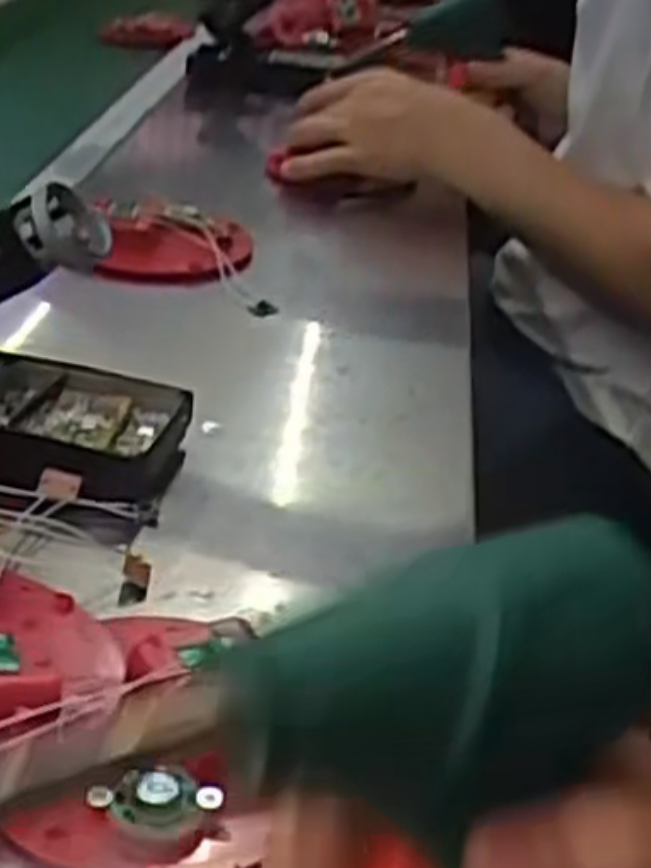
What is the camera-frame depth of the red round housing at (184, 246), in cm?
81.0
